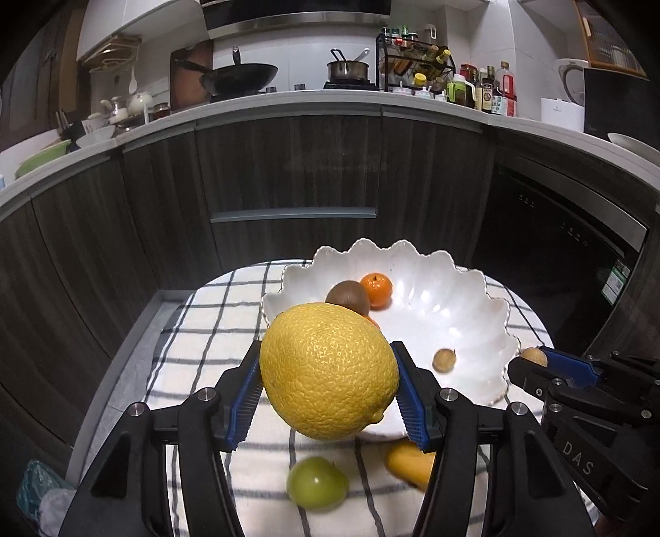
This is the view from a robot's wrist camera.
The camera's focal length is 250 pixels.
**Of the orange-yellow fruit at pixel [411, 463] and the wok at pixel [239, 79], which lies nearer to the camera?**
orange-yellow fruit

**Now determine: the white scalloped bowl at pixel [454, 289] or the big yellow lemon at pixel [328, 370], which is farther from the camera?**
white scalloped bowl

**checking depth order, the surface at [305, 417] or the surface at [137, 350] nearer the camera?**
surface at [305, 417]

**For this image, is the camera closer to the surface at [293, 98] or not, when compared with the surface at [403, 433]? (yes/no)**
no

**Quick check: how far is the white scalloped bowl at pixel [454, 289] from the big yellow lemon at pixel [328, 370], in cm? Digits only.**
30.2

